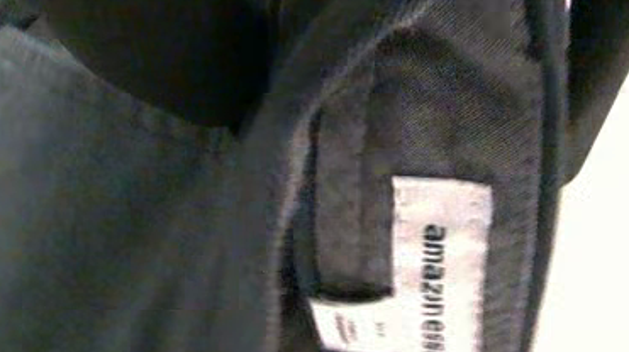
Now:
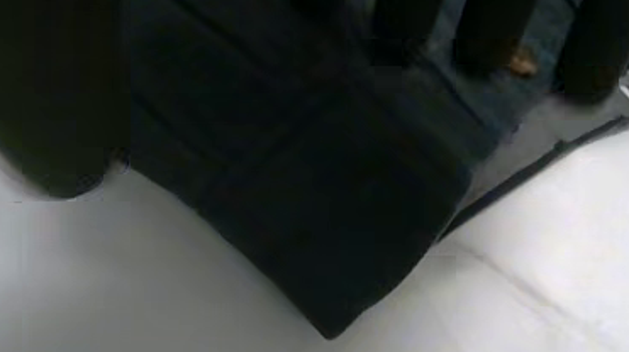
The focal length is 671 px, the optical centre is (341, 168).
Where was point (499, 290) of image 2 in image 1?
out of view
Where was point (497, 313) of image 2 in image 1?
out of view
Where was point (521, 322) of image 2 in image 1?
out of view
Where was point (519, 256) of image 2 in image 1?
out of view
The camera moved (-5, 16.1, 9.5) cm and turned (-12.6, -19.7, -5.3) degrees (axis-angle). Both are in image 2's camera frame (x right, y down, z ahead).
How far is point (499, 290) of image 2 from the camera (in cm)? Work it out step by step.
Same point in image 1: out of view, so can't triangulate
Estimated depth ~ 19.3 cm
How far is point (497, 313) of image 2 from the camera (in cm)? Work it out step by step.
Same point in image 1: out of view, so can't triangulate
Estimated depth ~ 18.6 cm
